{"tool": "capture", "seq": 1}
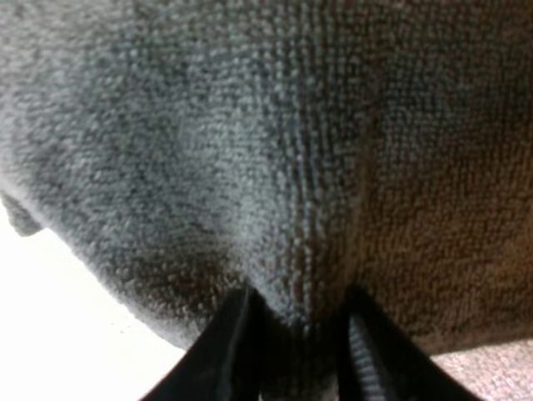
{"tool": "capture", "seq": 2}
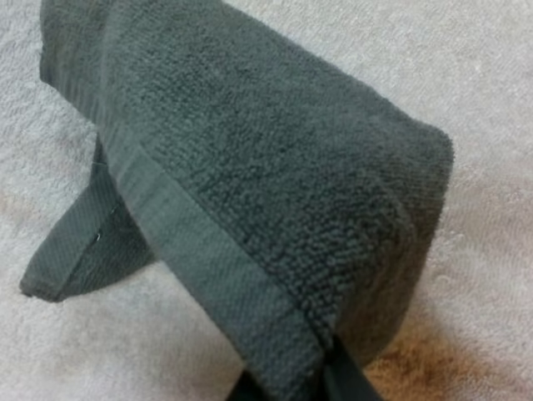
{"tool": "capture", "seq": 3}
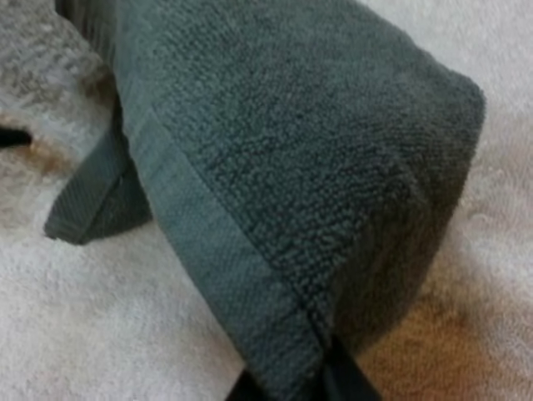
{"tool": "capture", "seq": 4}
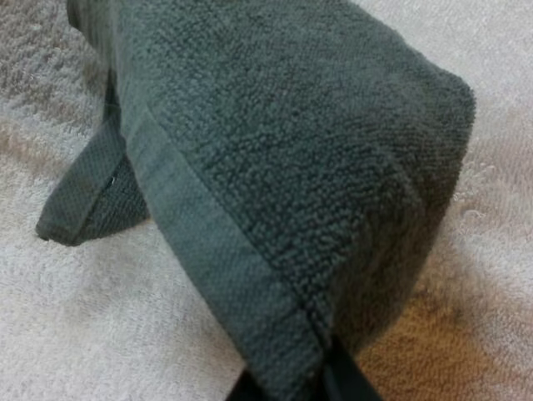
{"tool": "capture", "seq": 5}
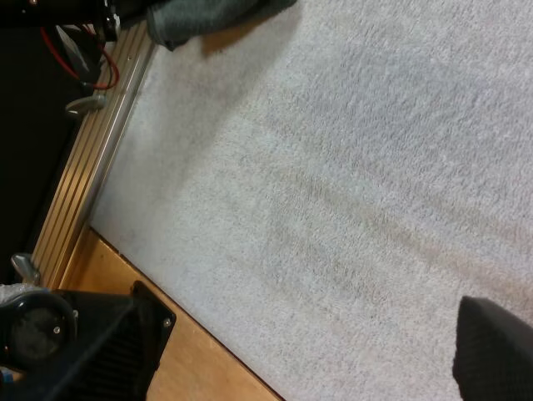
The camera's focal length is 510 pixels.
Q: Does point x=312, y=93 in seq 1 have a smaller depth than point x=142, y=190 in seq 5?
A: yes
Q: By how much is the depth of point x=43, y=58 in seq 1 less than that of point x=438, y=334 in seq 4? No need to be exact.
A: 132 millimetres
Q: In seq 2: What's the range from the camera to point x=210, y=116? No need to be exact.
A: 119 millimetres
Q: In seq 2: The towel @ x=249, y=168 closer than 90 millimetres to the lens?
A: no
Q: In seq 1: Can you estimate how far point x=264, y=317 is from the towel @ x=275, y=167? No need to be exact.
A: 34 millimetres
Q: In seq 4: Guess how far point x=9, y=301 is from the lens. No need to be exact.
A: 257 millimetres
